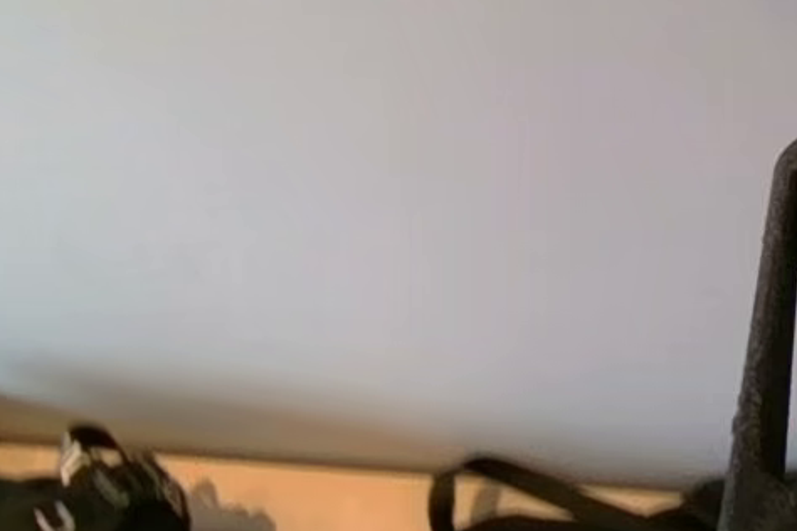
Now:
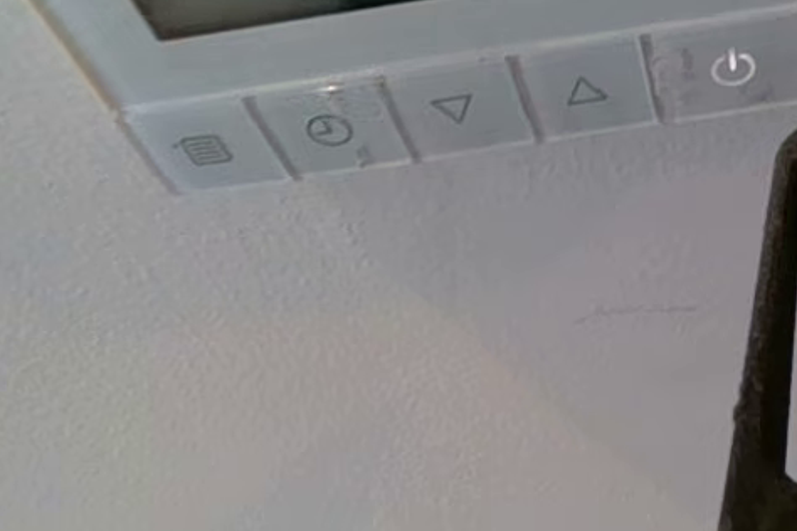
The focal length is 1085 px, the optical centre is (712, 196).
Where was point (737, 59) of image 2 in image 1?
out of view
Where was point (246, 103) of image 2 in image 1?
out of view
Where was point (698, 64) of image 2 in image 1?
out of view
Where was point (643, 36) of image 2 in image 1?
out of view
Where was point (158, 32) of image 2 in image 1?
out of view
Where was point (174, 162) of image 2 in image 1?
out of view
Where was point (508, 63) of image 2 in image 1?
out of view
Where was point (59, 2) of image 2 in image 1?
out of view
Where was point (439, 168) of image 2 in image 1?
out of view
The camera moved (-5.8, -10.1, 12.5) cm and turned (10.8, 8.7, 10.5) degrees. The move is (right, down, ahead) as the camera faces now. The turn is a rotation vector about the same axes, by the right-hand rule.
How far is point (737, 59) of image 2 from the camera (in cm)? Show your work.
In image 1: out of view, so can't triangulate
Depth ≈ 13.2 cm
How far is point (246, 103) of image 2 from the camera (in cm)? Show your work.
In image 1: out of view, so can't triangulate
Depth ≈ 13.0 cm
